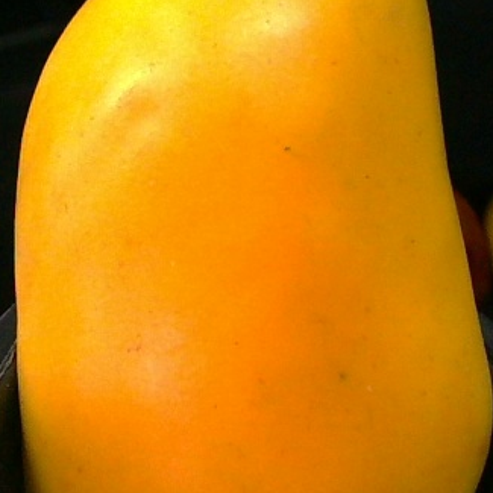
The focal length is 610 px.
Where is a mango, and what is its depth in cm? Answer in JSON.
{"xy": [240, 243], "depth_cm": 6.3}
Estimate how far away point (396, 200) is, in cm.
6.8
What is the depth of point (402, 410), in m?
0.063
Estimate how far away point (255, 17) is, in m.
0.067
